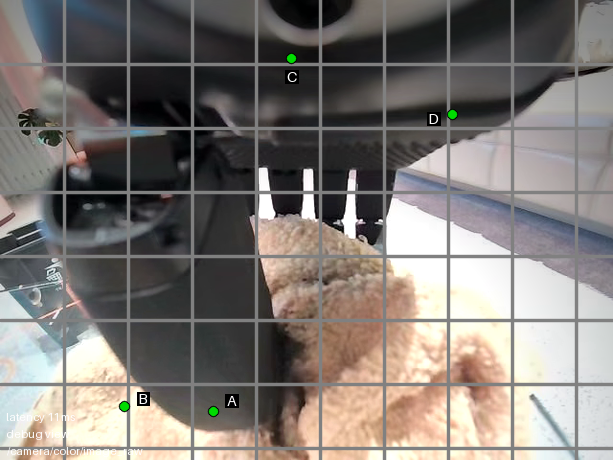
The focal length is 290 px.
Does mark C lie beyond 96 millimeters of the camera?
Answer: No
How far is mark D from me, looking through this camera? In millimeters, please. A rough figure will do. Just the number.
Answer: 51
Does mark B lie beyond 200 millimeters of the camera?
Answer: No
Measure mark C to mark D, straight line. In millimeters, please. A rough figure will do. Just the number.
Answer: 29
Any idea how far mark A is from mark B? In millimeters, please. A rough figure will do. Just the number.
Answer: 38
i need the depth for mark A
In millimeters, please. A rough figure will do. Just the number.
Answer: 70
